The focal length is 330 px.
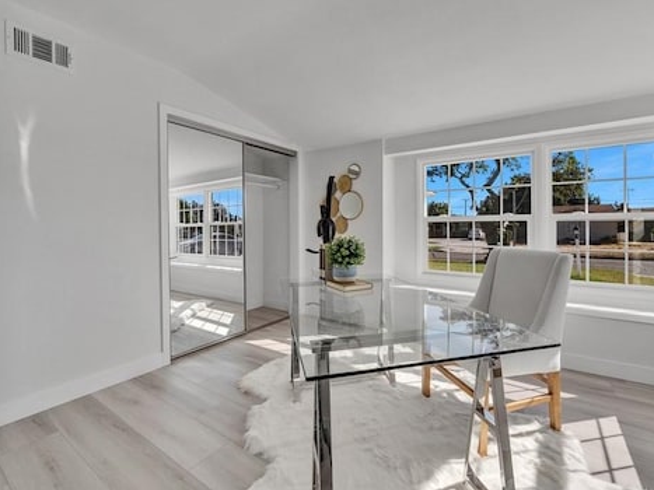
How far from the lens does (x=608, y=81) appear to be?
2.19 meters

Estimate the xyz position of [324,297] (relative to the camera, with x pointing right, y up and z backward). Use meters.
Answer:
(0.00, -0.31, -2.02)

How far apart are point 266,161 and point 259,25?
1.88m

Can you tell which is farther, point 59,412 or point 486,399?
point 59,412

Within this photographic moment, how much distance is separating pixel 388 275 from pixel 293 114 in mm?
2035

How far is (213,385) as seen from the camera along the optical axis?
2.52 meters

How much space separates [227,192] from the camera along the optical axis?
138 inches

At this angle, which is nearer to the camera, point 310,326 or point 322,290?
point 310,326

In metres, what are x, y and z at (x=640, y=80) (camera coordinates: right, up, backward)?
(2.21, 1.16, -2.12)

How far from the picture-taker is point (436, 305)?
1.77 m

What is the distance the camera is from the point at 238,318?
3.65m

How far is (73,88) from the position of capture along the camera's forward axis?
238 cm

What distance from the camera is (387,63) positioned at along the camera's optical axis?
97.6 inches

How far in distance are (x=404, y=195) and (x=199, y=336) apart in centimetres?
259

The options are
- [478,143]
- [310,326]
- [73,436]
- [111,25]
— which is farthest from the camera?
[478,143]

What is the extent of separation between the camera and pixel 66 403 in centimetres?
235

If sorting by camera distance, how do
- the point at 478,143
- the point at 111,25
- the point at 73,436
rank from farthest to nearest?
the point at 478,143 > the point at 111,25 > the point at 73,436

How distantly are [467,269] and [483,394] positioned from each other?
2.21 m

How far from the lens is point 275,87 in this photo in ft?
9.89

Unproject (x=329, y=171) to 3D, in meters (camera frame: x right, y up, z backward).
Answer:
(0.06, 0.93, -4.15)

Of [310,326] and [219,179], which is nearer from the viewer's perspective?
[310,326]

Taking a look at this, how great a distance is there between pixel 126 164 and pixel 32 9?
40.5 inches

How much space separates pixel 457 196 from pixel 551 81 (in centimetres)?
142
